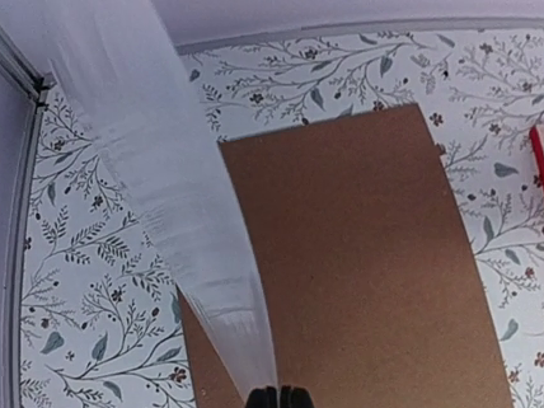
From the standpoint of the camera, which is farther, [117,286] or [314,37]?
[314,37]

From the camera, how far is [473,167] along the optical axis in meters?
0.446

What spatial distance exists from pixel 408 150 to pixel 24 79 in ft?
1.749

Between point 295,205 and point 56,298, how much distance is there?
285 mm

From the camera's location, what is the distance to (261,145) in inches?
18.74

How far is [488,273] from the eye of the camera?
40.6 cm

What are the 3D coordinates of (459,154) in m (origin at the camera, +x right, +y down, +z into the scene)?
(0.210, -0.054, 0.453)

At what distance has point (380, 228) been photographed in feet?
1.412

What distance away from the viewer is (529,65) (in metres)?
0.488

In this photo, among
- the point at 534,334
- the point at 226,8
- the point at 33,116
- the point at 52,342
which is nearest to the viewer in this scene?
the point at 534,334

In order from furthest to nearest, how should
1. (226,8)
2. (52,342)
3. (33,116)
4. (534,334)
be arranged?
(33,116) → (226,8) → (52,342) → (534,334)

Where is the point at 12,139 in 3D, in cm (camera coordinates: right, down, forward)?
(-35.9, -8.6, 52.0)

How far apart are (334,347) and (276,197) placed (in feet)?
0.539

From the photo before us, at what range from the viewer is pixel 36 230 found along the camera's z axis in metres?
0.468

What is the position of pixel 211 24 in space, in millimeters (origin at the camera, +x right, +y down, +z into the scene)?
(-78, -229, 520)

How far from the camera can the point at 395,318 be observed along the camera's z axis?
1.305 ft

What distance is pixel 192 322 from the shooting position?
41.6cm

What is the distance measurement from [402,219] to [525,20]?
374 mm

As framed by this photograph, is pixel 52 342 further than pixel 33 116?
No

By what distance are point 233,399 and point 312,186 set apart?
0.231m

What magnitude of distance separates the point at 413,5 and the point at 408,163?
0.742 feet

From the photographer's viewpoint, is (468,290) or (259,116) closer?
(468,290)

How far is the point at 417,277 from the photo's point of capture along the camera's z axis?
40.9cm
